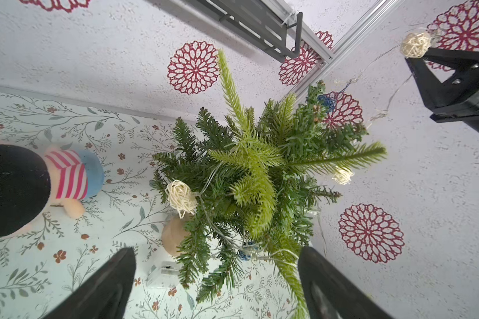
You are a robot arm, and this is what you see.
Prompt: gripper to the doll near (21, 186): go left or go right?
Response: With the gripper as reference, the doll near (21, 186) sits to the left.

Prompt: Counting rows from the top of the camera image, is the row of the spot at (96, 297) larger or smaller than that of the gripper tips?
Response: The row number is larger for the spot at (96, 297).

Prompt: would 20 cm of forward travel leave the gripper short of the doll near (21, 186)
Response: No.

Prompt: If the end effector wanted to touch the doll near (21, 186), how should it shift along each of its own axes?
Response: In the end effector's own frame, reaching the doll near (21, 186) takes a move of 26.7 cm to the left, 6.9 cm down and 14.4 cm forward.

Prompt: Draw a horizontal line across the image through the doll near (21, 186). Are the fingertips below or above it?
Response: In the image, the fingertips are below the doll near (21, 186).

